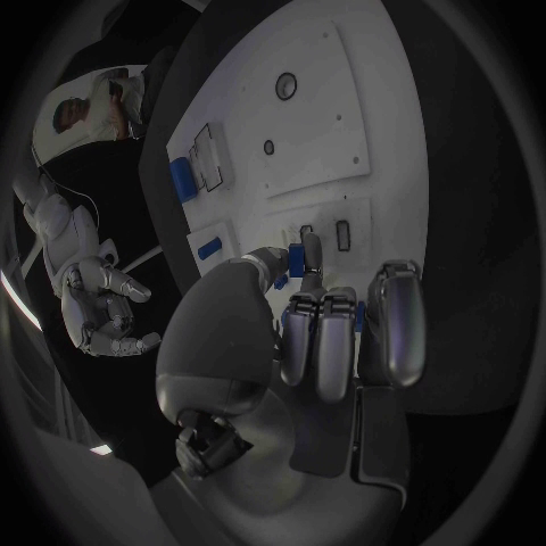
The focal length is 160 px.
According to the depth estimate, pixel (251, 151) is 153 millimetres from the camera.
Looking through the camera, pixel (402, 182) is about 91 millimetres away.
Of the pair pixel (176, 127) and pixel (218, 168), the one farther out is pixel (176, 127).
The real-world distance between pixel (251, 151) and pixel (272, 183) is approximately 43 millimetres.
